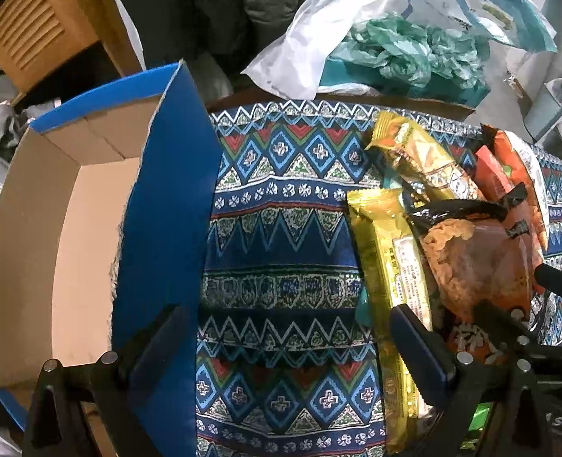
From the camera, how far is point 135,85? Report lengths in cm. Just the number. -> 13.7
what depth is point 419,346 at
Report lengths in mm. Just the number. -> 73
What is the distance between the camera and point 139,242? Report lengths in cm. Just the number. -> 10.3
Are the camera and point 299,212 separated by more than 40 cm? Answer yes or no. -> No
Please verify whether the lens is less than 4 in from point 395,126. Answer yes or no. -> No
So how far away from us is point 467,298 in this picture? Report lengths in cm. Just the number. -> 11.7
